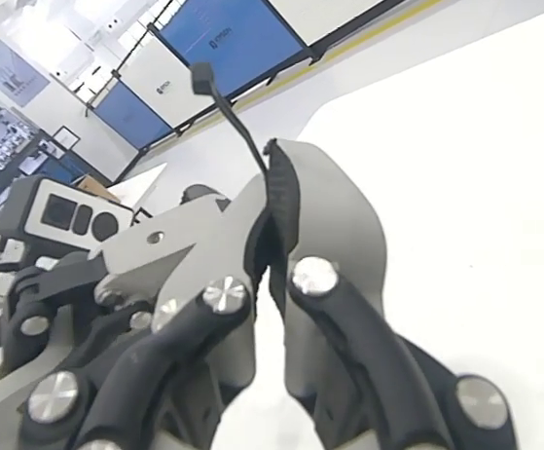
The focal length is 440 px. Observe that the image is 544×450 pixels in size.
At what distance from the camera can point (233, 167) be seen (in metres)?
2.998

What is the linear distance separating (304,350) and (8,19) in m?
6.366

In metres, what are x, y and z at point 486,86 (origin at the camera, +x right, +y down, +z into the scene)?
(0.213, -0.139, 0.399)

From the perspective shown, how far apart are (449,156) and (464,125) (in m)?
0.039

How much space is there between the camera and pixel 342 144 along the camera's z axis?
0.553m

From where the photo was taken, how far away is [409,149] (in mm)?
436

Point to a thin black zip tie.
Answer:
(232, 113)

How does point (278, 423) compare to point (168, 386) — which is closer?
point (168, 386)

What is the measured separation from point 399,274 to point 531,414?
140mm

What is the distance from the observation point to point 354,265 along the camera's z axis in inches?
3.95

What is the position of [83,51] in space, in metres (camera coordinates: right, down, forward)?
(-2.311, -2.175, 5.259)

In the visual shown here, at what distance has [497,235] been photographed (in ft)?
0.972

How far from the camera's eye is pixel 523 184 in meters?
0.303

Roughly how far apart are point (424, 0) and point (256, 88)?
181.4 cm

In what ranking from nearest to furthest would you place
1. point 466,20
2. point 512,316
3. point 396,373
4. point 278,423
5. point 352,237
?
point 396,373
point 352,237
point 512,316
point 278,423
point 466,20

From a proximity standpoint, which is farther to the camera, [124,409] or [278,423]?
[278,423]

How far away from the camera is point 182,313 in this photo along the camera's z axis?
3.51 inches

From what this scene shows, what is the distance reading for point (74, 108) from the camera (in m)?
4.326
